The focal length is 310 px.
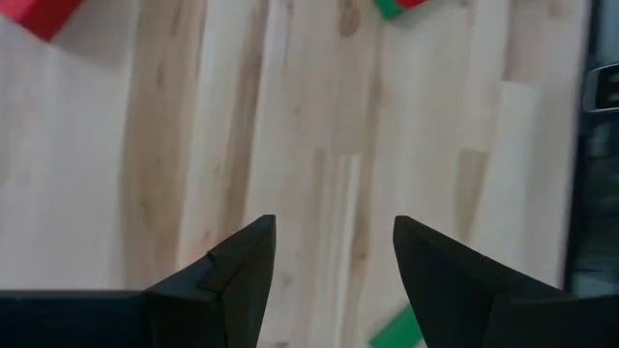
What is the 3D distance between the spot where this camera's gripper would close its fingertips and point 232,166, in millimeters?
138

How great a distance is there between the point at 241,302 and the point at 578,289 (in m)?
0.390

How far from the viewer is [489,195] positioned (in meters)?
0.285

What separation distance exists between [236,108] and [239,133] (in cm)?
1.8

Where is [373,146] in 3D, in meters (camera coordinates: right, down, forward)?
(0.050, -0.025, 0.254)

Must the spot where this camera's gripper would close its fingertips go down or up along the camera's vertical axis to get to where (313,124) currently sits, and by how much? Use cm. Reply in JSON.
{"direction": "up", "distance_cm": 6.0}

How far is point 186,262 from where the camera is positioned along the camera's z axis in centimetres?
22.1

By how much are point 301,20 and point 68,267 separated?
23.6cm

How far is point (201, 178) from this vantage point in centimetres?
22.2

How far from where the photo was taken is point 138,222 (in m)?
0.212

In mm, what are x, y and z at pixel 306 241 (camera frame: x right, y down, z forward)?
(-4, 50, 243)

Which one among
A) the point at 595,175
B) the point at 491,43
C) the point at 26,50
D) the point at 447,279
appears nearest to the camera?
the point at 447,279

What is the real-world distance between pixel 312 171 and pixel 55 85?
178 millimetres

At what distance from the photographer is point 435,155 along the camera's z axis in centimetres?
26.9

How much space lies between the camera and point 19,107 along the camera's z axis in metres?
0.193

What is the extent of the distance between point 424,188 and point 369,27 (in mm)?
140

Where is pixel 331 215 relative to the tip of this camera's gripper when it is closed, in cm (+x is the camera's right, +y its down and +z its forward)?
(0.5, 1.1, 13.7)

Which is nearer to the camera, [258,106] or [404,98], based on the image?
[258,106]

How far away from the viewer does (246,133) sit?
228 millimetres

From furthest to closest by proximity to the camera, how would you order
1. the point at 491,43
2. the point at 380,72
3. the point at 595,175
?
the point at 595,175 > the point at 491,43 > the point at 380,72

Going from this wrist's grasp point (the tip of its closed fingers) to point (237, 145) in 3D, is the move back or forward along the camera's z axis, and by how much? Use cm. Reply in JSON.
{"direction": "forward", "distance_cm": 11.8}

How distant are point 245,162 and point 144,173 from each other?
0.068m

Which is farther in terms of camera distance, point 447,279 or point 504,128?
point 504,128

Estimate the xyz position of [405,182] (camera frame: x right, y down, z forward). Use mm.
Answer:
(79, 4, 262)

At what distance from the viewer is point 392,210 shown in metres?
0.260

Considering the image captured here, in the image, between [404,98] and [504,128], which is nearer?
[404,98]

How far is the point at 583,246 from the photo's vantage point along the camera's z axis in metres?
0.315
